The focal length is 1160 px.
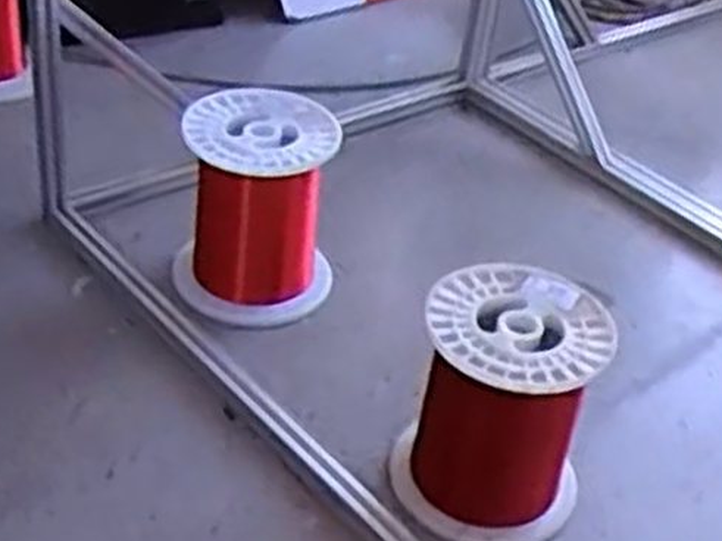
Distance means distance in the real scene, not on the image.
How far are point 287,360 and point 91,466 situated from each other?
0.30 m

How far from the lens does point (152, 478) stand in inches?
49.19

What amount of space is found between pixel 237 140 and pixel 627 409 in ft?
1.90

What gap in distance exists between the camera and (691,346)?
5.138 feet

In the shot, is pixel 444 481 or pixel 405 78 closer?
pixel 444 481

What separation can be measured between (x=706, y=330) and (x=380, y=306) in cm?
47.3

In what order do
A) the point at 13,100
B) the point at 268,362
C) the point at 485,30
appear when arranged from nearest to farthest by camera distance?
the point at 268,362, the point at 13,100, the point at 485,30

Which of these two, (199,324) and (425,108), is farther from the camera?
(425,108)

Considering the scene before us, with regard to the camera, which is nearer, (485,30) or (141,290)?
(141,290)

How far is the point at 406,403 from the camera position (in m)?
1.42

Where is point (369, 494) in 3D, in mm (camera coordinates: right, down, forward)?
(10, 244, 1259)

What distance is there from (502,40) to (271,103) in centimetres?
70.4

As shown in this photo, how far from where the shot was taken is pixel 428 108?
6.539 feet

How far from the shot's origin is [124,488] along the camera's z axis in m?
1.23

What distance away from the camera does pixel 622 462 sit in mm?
1368

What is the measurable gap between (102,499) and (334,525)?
248mm

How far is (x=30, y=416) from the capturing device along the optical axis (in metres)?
1.31

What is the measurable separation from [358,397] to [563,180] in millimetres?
629

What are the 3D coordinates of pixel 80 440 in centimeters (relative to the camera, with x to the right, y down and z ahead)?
(-30.7, 18.6, 126.5)

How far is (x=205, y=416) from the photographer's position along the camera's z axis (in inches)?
51.44

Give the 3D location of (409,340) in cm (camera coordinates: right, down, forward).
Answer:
(6.0, 8.7, 144.3)

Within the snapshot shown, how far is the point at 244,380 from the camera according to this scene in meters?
1.35

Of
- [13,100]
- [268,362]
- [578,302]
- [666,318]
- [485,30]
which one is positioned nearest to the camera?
[578,302]
